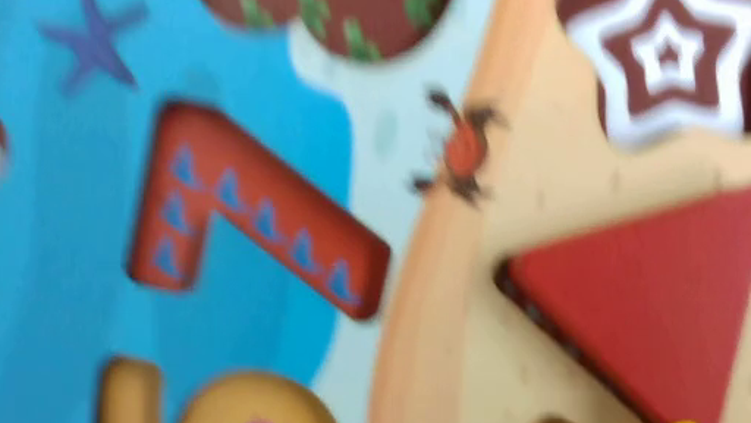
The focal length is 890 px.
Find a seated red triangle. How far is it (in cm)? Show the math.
Pixel: (647, 294)
Edge pixels: (509, 260), (744, 316)
Size in the image = √((744 - 509)² + (316 - 260)²) = 242 px
True size ≈ 3.2 cm
Depth = focal length × true size / size in the image = 890 × 3.2 / 242 = 11.8 cm
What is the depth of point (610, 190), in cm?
12.4
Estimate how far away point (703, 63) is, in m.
0.126
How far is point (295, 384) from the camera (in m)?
0.130
